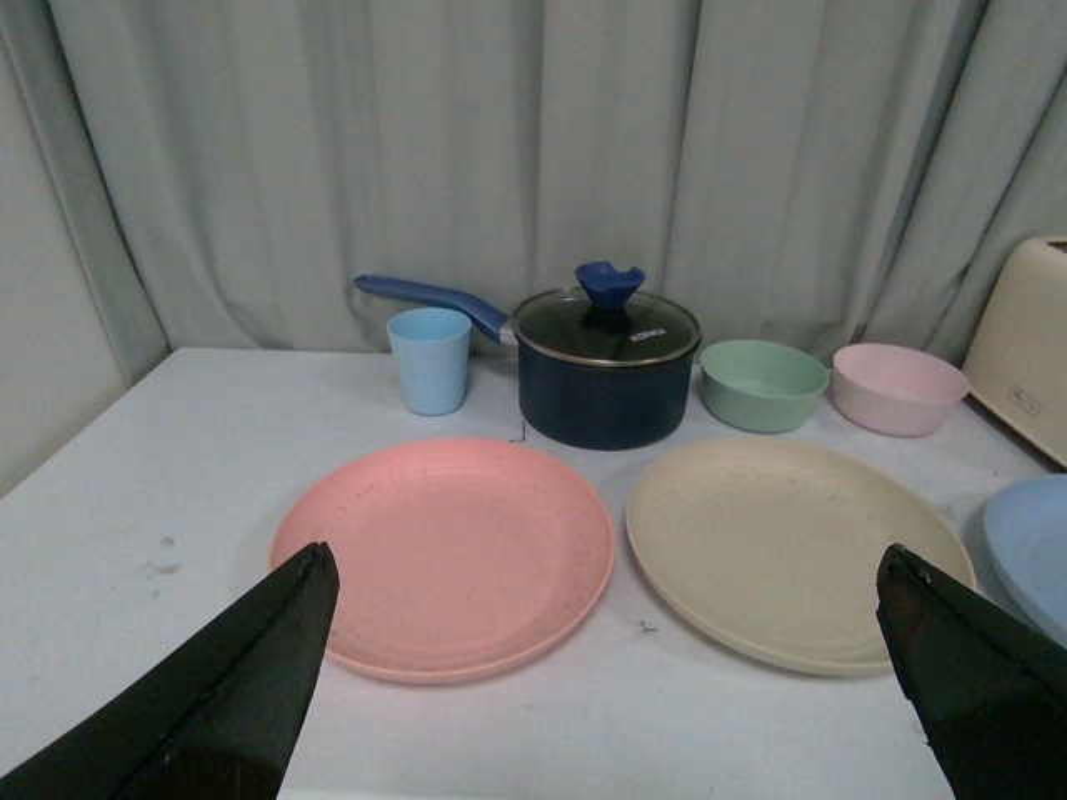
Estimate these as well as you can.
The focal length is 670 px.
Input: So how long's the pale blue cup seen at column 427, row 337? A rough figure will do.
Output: about 0.10 m
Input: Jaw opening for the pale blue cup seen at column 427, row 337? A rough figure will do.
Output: about 0.06 m
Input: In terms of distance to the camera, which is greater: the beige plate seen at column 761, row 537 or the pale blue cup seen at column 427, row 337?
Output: the pale blue cup
